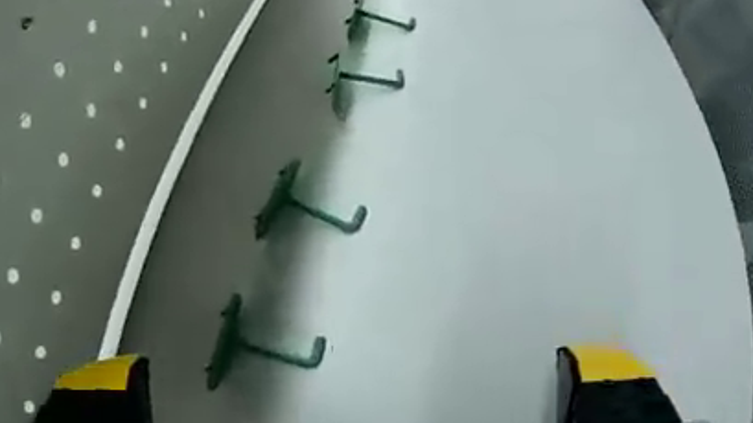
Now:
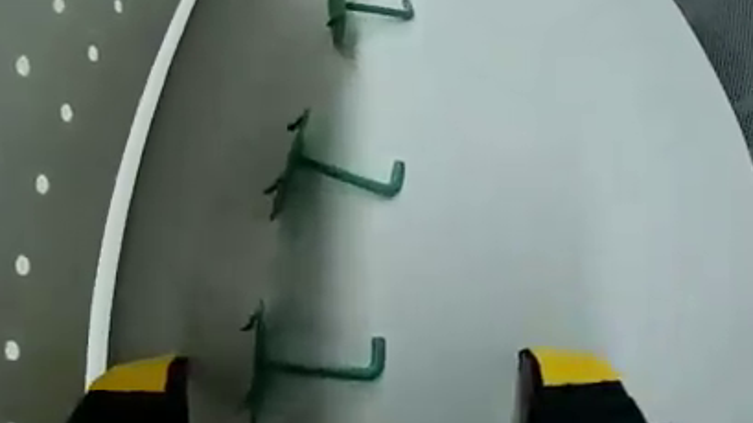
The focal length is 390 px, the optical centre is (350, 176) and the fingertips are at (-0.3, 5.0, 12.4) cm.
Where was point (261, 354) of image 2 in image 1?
[232, 334]
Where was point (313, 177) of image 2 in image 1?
[295, 212]
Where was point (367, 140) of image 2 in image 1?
[343, 188]
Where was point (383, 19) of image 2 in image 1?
[376, 87]
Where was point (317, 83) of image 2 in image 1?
[312, 139]
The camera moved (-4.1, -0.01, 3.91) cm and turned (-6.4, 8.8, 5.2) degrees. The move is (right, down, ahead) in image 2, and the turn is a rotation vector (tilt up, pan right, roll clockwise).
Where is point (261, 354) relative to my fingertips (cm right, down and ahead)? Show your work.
Match in image 1: (232, 334)
Lens distortion: large, but it has little effect on this depth
Without the rotation = (232, 334) rotated by (6.4, -8.8, -5.2) degrees = (183, 305)
Disparity in x = 183 − 261 = -78 px
Pixels from centre = 183 − 350 = -167 px
Depth = (focal length × move right − pixels from centre × move ahead) ÷ disparity = (390 × (-4.1) − (-167) × 3.91) ÷ (-78) = (-1599 − (-652.97)) ÷ (-78) = -946.03 ÷ (-78) = 12.1 cm
Right of the camera ≈ -3.1 cm
Down from the camera ≈ 6.1 cm
From the fingertips = (right, down, depth) − fingertips = (-3.1, 6.1, 12.1) − (-0.3, 5.0, 12.4) = (-2.8, 1.1, -0.3) cm
Between the fingers? maybe
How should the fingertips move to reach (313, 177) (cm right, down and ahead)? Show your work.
Match in image 1: (295, 212)
Lens distortion: small
Without the rotation = (295, 212) rotated by (6.4, -8.8, -5.2) degrees = (234, 177)
Disparity in x = 234 − 313 = -79 px
Pixels from centre = 234 − 350 = -116 px
Depth = (focal length × move right − pixels from centre × move ahead) ÷ disparity = (390 × (-4.1) − (-116) × 3.91) ÷ (-79) = (-1599 − (-453.56)) ÷ (-79) = -1145.44 ÷ (-79) = 14.5 cm
Right of the camera = (x − centre x) × depth ÷ focal length = (313 − 350) × 14.5 ÷ 390 = -1.4 cm
Down from the camera = (y − centre y) × depth ÷ focal length = (177 − 176) × 14.5 ÷ 390 = 0.0 cm
From the fingertips = (right, down, depth) − fingertips = (-1.4, 0.0, 14.5) − (-0.3, 5.0, 12.4) = (-1.1, -5.0, 2.1) cm
Between the fingers? no
